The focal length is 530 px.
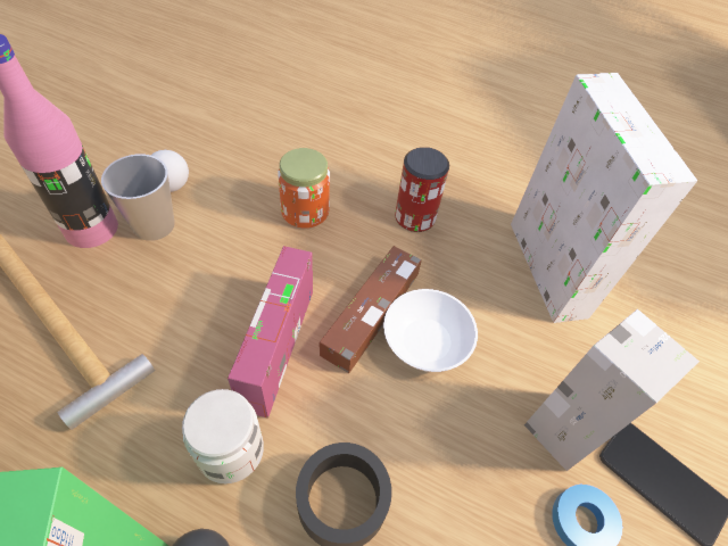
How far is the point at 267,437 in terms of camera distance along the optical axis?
637 mm

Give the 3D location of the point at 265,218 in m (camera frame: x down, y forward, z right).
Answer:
(-0.085, 0.837, -0.154)

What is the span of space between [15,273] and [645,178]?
781 mm

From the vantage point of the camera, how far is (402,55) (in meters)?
1.126

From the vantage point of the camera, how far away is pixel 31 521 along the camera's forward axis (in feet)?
0.997

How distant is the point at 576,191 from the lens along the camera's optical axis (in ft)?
2.186

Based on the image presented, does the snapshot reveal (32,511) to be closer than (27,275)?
Yes

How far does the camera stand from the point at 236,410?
0.554m

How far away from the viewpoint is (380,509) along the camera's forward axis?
1.815ft

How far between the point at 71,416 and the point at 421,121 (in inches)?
29.24

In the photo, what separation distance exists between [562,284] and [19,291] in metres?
0.729

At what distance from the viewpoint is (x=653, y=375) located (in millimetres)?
481

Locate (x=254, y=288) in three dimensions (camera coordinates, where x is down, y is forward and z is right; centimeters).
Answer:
(2.2, 76.0, -15.6)

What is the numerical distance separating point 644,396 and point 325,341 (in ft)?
1.176

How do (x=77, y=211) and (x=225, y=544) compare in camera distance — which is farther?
(x=77, y=211)

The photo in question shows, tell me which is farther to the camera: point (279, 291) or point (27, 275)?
point (27, 275)

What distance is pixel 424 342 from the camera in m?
0.721
